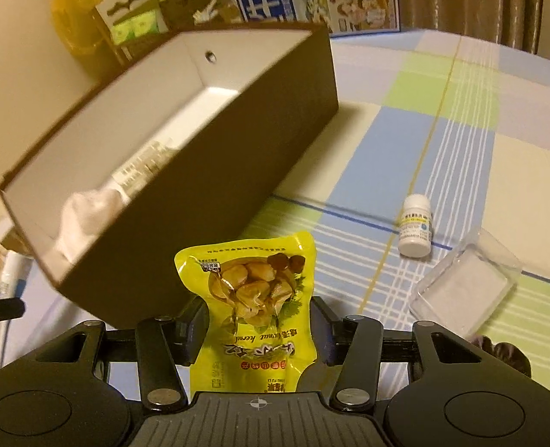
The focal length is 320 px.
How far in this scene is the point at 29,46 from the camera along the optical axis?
1.033 m

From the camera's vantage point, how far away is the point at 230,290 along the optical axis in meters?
0.141

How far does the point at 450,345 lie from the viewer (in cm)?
7.4

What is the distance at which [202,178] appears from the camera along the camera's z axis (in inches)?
8.93

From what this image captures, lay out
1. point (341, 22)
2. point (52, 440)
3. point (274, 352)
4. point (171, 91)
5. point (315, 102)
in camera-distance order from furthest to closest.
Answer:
point (341, 22), point (171, 91), point (315, 102), point (274, 352), point (52, 440)

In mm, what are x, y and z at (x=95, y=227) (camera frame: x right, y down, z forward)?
(-186, 4, 297)

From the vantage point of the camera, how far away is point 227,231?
28.0 cm

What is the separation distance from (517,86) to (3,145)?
1876 mm

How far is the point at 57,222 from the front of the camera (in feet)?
1.158

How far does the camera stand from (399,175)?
0.297 metres

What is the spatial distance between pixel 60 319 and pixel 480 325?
1.296 ft

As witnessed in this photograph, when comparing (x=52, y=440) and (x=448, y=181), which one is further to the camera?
(x=448, y=181)

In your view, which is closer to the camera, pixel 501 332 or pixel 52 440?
pixel 52 440

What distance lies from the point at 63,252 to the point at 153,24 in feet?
3.195

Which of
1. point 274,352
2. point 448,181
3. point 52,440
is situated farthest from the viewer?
point 448,181

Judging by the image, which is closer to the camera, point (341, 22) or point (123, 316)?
point (123, 316)

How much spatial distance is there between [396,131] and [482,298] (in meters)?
0.204

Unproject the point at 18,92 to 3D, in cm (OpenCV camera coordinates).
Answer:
(-123.7, -64.5, 109.4)

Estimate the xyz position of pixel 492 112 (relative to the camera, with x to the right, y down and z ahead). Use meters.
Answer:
(0.274, -0.139, 0.318)

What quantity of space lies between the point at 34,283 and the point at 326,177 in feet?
1.234

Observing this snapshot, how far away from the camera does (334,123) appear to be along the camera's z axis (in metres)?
0.362

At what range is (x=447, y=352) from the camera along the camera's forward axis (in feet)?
0.244

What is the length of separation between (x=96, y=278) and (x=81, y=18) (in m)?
1.503
